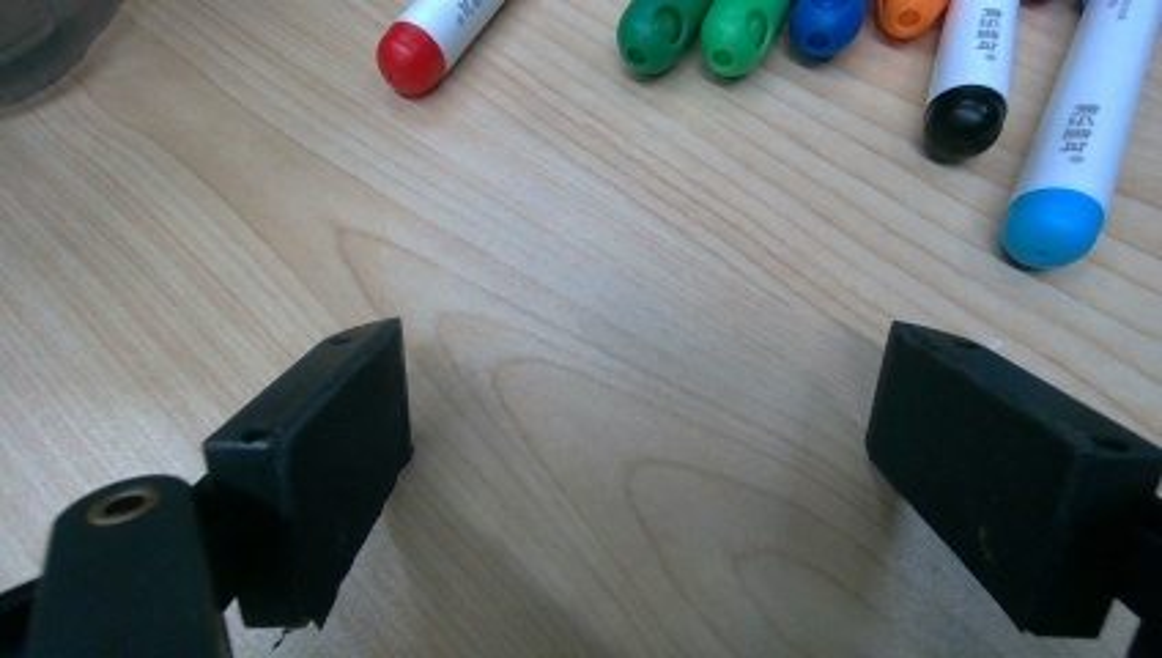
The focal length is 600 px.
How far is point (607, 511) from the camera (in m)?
0.097
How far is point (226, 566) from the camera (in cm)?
6.1
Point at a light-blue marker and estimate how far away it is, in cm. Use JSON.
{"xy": [1067, 185], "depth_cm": 10.9}
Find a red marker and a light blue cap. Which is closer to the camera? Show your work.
Red marker: pixel (428, 37), depth ≈ 13.3 cm
Light blue cap: pixel (1053, 220), depth ≈ 10.8 cm
Comparison: 10.8 < 13.3
Closer: light blue cap
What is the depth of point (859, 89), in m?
0.142
